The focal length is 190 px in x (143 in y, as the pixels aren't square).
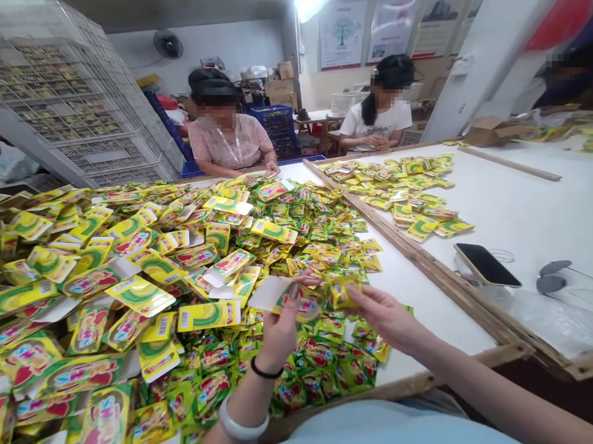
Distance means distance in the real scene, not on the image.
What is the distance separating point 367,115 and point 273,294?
145.9 cm

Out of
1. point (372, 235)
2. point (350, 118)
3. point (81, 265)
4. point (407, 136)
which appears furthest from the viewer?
point (407, 136)

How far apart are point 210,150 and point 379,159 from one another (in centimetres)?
94.4

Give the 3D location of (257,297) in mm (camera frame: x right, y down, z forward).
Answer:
(-52, 132, 253)

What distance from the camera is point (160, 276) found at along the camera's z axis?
1.329 ft

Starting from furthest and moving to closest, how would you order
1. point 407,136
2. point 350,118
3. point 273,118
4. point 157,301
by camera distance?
1. point 407,136
2. point 273,118
3. point 350,118
4. point 157,301

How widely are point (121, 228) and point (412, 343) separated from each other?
62.4cm

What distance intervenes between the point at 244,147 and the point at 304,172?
38.2cm

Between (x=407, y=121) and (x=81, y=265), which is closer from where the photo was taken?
(x=81, y=265)

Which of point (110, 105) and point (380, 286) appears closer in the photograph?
point (380, 286)

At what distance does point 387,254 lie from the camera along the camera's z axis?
557mm

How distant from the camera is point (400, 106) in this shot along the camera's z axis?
1.171m

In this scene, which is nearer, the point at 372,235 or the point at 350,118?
the point at 372,235

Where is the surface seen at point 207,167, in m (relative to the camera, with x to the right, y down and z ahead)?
(-0.463, -0.376, 0.991)

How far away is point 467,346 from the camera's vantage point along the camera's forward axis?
0.387 metres

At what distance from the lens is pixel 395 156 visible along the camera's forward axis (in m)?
1.180

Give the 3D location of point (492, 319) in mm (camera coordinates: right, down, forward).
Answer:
(387, 257, 399)

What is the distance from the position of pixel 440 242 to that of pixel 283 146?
2892 mm

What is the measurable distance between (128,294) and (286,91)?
4.703 metres

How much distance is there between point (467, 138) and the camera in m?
1.277

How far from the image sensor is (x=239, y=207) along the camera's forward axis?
540mm

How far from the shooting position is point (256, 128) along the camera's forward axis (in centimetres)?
106.3

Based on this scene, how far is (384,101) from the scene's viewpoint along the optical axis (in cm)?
108.9
